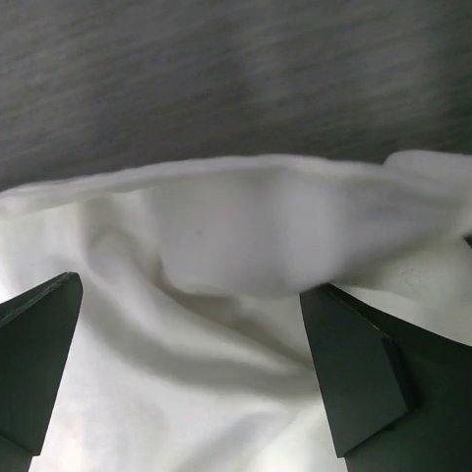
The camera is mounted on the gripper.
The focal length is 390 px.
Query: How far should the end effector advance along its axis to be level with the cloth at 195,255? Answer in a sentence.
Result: The forward distance from the fingertips along the tool axis to the cloth at 195,255 is 0.009 metres.
